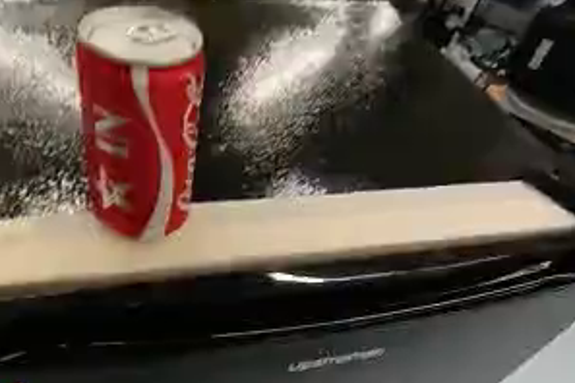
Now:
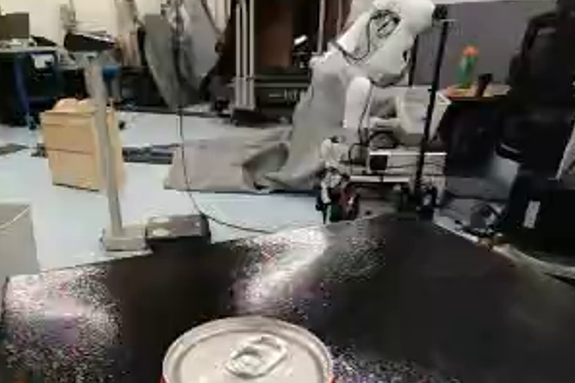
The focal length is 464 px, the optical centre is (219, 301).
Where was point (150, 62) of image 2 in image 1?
out of view
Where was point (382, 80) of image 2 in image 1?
out of view
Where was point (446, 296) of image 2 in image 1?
[375, 80]
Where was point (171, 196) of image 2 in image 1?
out of view
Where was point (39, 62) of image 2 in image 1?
out of view
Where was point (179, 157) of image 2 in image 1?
out of view
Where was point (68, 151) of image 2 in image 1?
out of view
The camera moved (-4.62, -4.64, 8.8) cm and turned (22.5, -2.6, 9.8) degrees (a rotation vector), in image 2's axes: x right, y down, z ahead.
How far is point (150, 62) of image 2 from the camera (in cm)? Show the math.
Match in image 1: out of view, so can't triangulate
Depth by eye ~ 721.9 cm
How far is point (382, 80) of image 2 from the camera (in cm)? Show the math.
Match in image 1: out of view, so can't triangulate
Depth by eye ~ 236.4 cm
